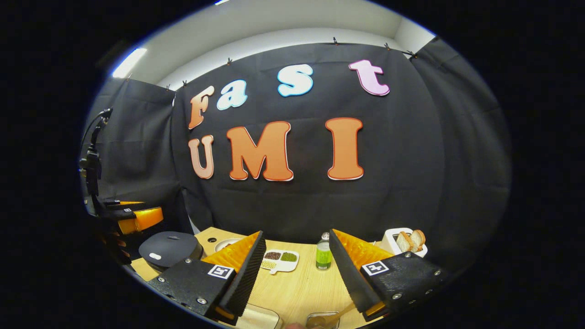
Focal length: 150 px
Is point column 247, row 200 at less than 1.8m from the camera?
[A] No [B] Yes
B
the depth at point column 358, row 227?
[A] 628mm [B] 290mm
A
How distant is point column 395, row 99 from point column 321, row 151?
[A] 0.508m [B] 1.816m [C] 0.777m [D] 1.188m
A
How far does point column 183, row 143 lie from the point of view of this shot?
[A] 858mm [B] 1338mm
A
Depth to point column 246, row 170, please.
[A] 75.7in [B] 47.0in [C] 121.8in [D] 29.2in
D
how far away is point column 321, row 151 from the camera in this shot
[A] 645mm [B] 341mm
A
